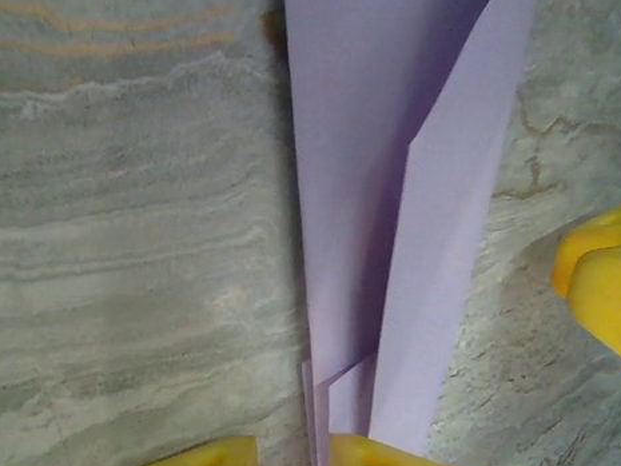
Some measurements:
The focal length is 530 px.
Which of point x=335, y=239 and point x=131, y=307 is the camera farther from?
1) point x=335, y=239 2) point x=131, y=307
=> 1
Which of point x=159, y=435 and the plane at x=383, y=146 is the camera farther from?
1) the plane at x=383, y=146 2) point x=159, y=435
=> 1
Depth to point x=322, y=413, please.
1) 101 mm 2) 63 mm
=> 1
